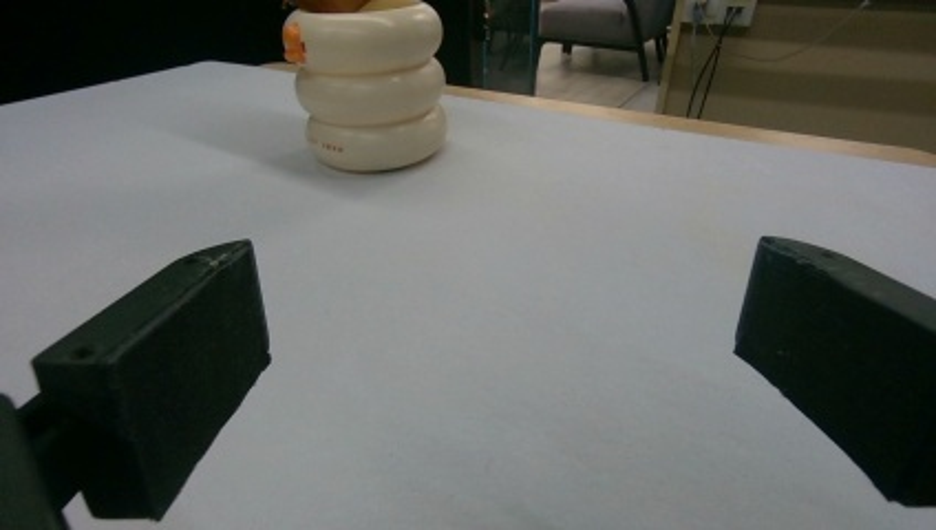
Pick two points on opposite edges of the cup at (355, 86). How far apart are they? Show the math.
True size ≈ 9.9 cm
Edges: (294, 86), (444, 86)
Size in the image = 444 − 294 = 150 px
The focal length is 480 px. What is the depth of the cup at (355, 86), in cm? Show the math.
Distance = focal length × true size / size in the image = 480 × 9.9 / 150 = 31.7 cm
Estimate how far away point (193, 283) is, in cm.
7.0
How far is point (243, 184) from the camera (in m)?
0.327
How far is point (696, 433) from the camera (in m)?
0.157
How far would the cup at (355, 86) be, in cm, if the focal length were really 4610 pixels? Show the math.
Distance = focal length × true size / size in the image = 4610 × 9.9 / 150 = 304.3 cm
